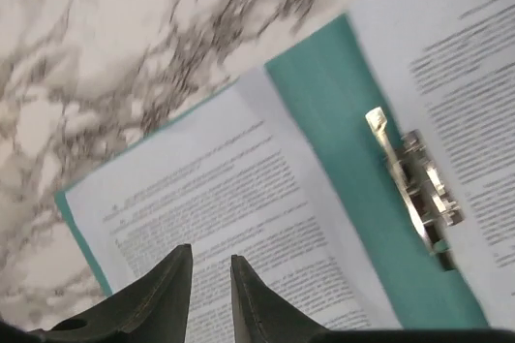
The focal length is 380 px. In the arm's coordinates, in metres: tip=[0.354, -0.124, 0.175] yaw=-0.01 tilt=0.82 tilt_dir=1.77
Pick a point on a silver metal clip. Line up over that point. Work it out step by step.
Silver metal clip: at (433, 207)
Spot straight below the gripper: (254, 222)
Gap right in the picture ≈ 0.131 m
Gap up in the picture ≈ 0.014 m
Picture right, in the arm's axes = (cos(yaw), sin(yaw)) = (cos(-0.01), sin(-0.01)) = (1.000, -0.010)
Picture up, in the arm's axes = (-sin(yaw), cos(yaw)) = (0.010, 1.000)
Move = gap right * picture right + gap up * picture up = 0.131 * (1.000, -0.010) + 0.014 * (0.010, 1.000) = (0.131, 0.013) m
Target = tip + move = (0.354, -0.124) + (0.131, 0.013) = (0.485, -0.111) m
Distance to move = sqrt(0.131^2 + 0.013^2) = 0.132 m
Already lined up (within 0.02 m)? 0.132 >= 0.02, so no
